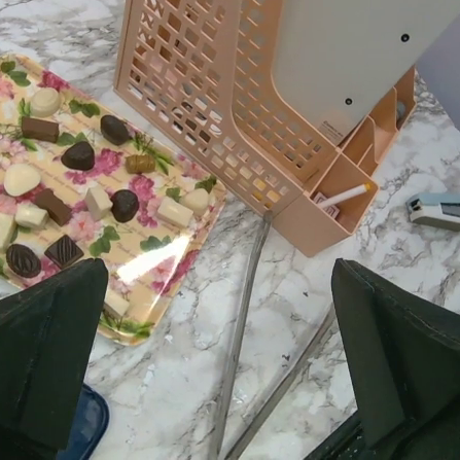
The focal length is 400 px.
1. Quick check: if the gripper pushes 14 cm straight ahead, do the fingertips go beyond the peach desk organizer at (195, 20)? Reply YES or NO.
NO
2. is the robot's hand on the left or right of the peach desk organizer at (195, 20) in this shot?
right
